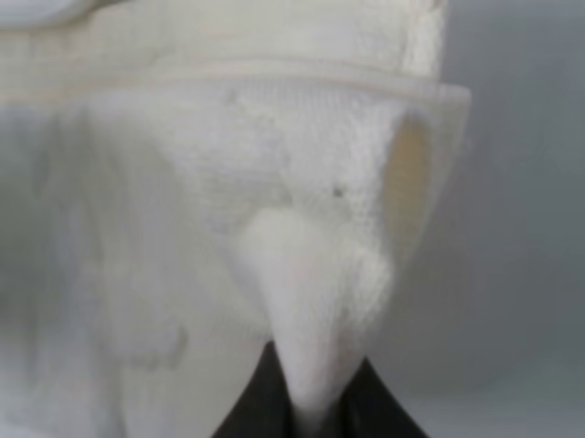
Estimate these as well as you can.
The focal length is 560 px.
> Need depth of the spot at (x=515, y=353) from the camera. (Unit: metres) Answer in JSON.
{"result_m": 0.177}
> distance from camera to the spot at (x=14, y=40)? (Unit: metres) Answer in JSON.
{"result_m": 0.186}
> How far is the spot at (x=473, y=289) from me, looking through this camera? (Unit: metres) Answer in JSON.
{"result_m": 0.175}
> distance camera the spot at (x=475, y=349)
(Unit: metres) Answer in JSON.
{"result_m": 0.179}
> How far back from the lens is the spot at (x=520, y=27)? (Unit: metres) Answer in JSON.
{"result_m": 0.155}
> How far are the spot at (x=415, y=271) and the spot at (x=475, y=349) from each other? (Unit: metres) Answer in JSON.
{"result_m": 0.032}
